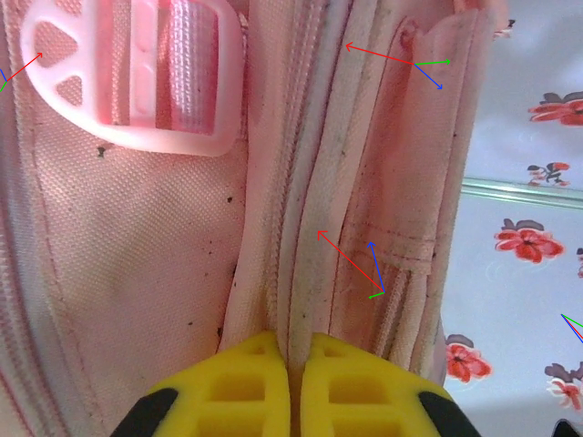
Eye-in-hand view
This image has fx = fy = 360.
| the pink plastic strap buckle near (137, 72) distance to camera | 7.2 centimeters |
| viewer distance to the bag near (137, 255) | 8.8 centimeters |
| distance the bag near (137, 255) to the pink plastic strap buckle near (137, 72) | 4.3 centimeters |
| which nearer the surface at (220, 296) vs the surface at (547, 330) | The surface at (220, 296) |
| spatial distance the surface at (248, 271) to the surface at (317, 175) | 2.8 centimeters |
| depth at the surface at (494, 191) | 76.8 centimeters |
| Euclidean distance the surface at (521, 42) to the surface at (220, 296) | 46.7 centimeters |
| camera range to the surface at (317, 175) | 7.2 centimeters |
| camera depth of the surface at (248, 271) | 8.3 centimeters |
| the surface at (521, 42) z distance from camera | 40.0 centimeters |
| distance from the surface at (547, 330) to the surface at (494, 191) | 29.0 centimeters |
